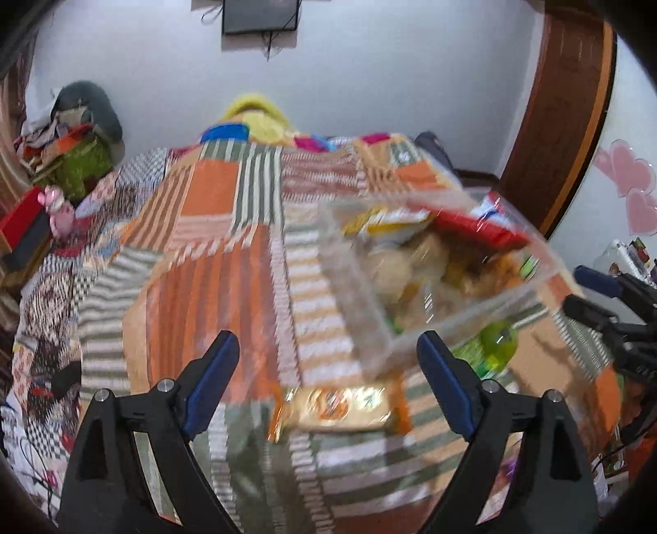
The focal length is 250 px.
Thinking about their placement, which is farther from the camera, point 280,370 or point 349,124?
point 349,124

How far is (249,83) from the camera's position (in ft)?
3.54

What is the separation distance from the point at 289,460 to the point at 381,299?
0.14m

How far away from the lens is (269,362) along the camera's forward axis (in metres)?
0.21

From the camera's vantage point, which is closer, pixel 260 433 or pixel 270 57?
pixel 260 433

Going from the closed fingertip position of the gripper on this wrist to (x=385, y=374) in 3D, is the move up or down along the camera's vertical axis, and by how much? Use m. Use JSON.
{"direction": "down", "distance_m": 0.053}

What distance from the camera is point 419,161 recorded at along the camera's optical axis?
0.63 m

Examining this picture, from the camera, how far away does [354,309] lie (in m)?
0.20

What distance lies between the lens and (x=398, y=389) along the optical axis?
0.17 m

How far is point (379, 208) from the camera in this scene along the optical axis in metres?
0.25

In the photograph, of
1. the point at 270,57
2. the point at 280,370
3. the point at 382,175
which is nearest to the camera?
the point at 280,370

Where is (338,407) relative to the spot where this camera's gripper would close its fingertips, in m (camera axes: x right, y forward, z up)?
(0.007, 0.028, -0.066)

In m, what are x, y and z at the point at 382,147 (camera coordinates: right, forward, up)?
(0.152, 0.651, 0.336)

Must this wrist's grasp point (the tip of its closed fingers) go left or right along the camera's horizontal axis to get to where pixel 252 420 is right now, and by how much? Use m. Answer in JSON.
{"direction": "left", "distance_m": 0.063}

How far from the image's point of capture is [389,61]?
1.11 m

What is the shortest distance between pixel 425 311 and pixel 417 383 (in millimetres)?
66

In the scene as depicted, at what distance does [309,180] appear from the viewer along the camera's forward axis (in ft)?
1.65

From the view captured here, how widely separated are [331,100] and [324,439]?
1572mm

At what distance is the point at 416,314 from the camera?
178 mm

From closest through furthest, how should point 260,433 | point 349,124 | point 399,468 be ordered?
1. point 399,468
2. point 260,433
3. point 349,124

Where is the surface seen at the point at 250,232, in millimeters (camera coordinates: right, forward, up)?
(-111, 339, 46)

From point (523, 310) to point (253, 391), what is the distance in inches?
12.36

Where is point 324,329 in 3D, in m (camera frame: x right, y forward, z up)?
(-0.005, 0.228, -0.059)

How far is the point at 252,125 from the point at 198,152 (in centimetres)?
19.9

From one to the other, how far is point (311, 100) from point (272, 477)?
158.4 centimetres

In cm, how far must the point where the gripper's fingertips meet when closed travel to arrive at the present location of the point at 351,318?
9.1

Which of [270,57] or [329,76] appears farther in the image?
[329,76]
